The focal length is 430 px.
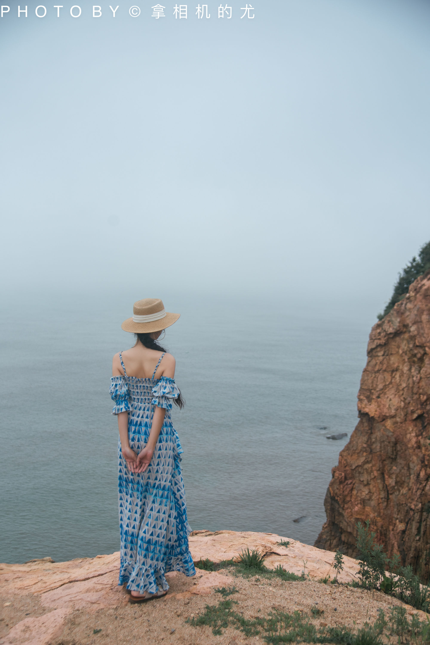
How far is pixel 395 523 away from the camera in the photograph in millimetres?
12945

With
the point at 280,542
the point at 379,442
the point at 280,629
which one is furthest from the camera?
the point at 379,442

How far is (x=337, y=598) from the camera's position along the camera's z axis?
4523 millimetres

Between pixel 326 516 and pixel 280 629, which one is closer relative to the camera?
pixel 280 629

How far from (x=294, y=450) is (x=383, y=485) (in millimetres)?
22405

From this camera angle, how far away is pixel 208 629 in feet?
12.2

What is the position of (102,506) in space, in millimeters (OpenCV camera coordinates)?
(-6627, 10821, 25469)

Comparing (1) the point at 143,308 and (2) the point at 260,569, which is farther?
(2) the point at 260,569

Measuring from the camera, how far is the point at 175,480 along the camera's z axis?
440 cm

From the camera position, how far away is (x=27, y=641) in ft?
12.3

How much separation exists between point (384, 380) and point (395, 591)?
10.2 meters

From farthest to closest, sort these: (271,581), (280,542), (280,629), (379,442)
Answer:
(379,442) > (280,542) > (271,581) > (280,629)

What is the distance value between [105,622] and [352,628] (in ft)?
7.11

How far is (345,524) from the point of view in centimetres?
1465

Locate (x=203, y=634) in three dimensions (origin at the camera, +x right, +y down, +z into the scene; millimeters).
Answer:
(-95, 2623, 3650)

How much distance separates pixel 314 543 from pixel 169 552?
15.8 m

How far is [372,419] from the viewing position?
566 inches

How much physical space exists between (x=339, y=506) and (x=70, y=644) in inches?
513

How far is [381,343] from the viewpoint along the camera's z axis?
574 inches

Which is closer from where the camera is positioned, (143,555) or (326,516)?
(143,555)

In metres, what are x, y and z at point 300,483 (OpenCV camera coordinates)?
(5.72, 10.81, 29.16)

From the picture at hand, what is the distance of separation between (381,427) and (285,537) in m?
8.06

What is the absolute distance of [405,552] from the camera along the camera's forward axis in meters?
12.3
